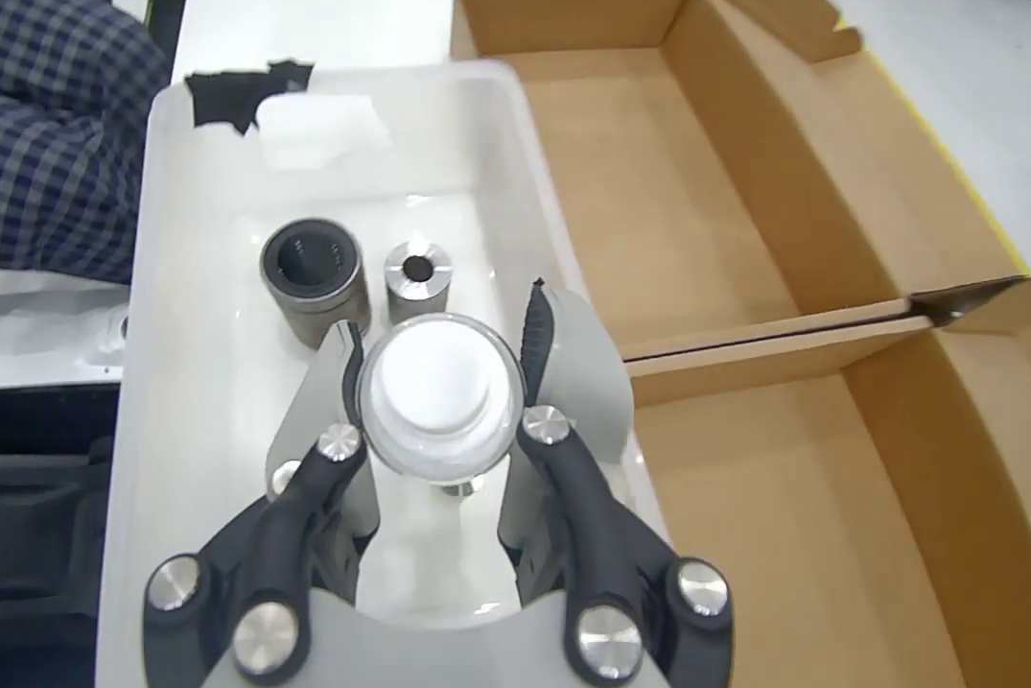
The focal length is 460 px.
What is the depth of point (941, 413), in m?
0.246
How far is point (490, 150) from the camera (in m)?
0.299
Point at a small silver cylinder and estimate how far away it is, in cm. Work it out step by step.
Pixel: (416, 267)
Endpoints: (386, 284), (451, 277)
Span in pixels = √((451 − 386)² + (284 − 277)²) = 65 px
Physical span ≈ 3.6 cm
Distance = focal length × physical span ÷ span in pixels = 460 × 3.6 ÷ 65 = 25.5 cm
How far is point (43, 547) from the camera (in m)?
0.493
